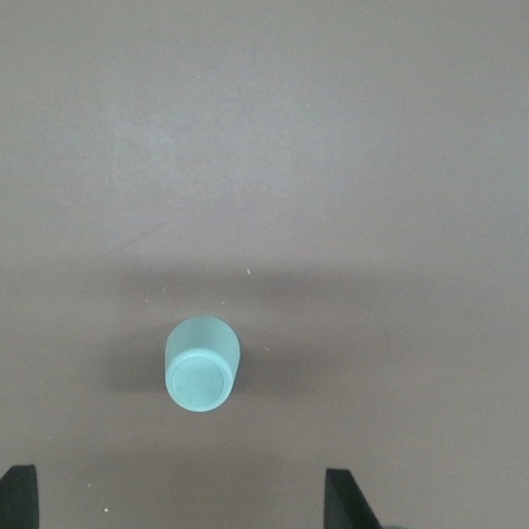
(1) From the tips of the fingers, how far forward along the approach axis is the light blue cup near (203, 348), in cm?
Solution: About 24.9 centimeters
